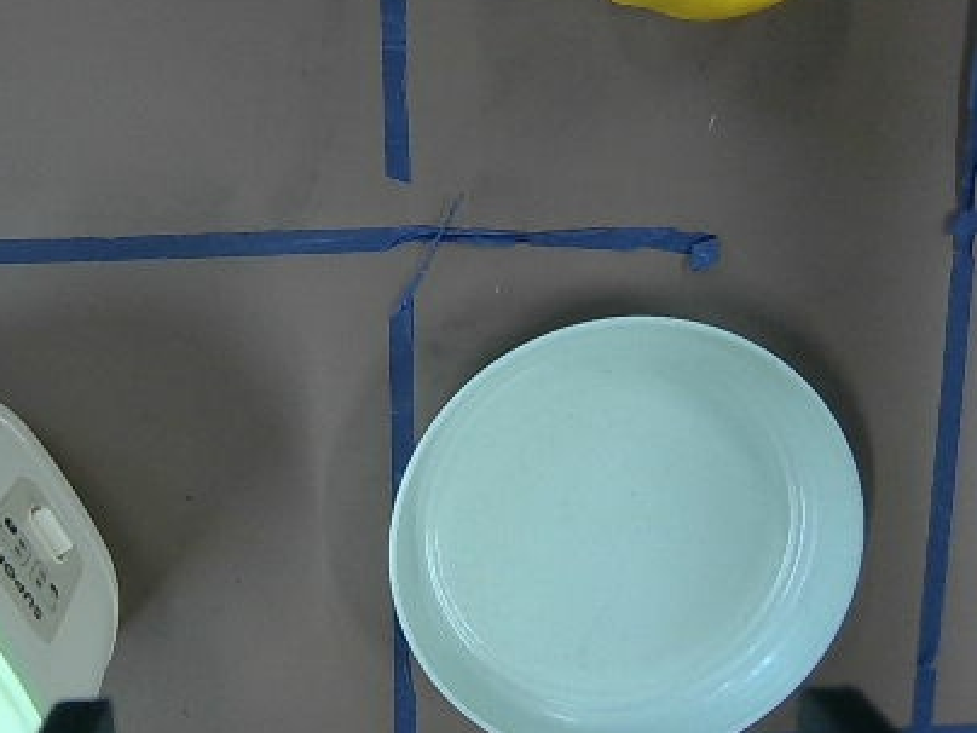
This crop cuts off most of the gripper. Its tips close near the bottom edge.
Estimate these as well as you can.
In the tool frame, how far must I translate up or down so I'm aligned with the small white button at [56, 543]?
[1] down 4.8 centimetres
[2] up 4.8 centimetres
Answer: [1] down 4.8 centimetres
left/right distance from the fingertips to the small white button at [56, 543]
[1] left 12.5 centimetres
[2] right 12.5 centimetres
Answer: [1] left 12.5 centimetres
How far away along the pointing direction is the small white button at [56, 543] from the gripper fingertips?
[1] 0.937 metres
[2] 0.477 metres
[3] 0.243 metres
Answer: [3] 0.243 metres
